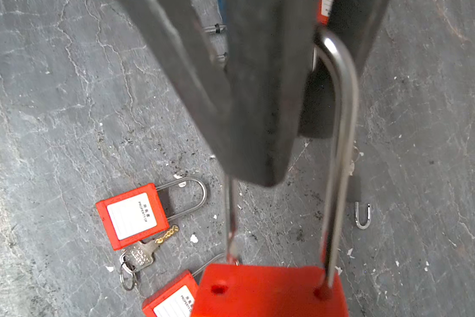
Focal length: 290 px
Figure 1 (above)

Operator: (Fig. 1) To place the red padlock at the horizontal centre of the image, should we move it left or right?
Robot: right
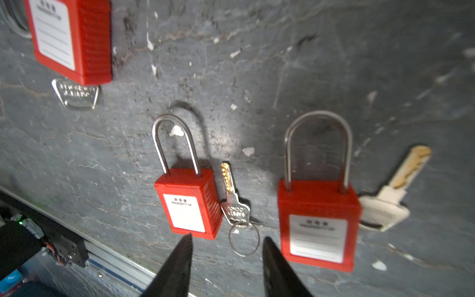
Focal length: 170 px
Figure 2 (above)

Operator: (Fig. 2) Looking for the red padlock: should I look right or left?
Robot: right
